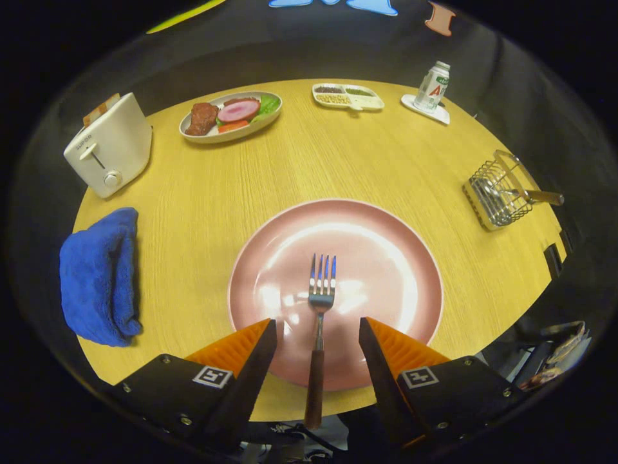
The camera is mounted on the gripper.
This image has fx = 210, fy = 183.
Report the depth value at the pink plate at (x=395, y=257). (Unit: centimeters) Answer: Somewhere near 20.2 cm.
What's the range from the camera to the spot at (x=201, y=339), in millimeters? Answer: 162 mm.
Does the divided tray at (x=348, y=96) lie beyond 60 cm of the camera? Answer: no
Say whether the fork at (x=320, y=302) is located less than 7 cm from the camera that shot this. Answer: no
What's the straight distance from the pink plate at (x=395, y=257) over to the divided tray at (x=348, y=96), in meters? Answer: Around 0.417 m, point to point.
